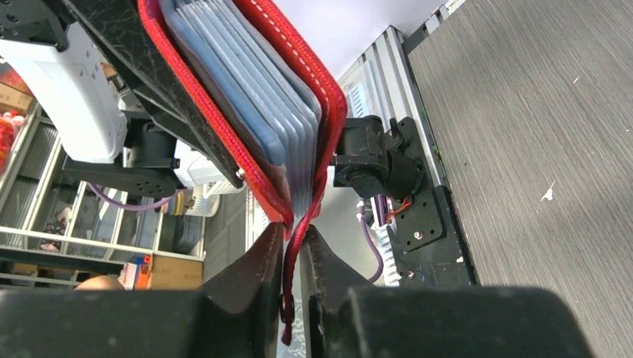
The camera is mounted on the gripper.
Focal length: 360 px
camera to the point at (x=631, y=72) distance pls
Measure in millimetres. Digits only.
345
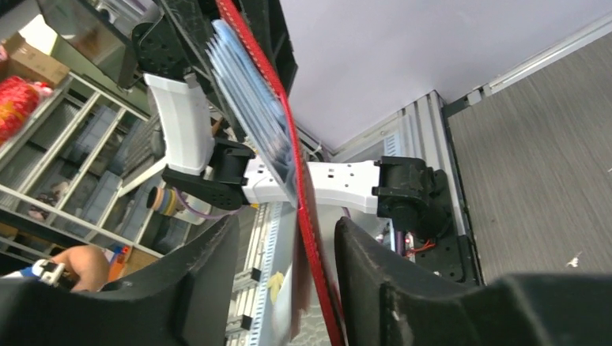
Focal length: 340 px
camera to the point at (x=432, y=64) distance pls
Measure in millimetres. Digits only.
682
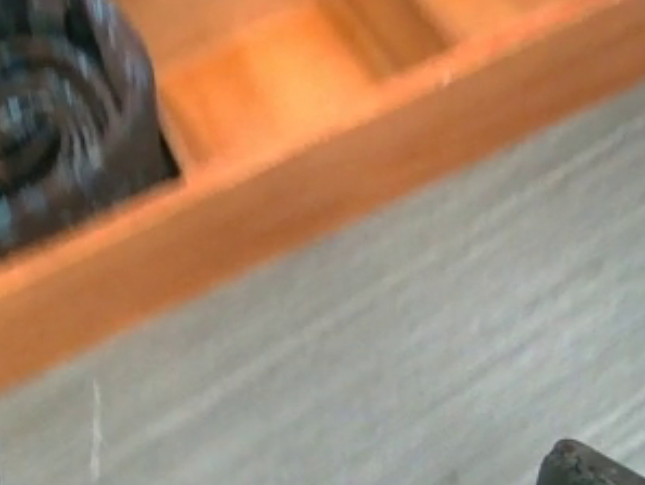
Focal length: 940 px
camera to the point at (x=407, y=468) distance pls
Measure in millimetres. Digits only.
257
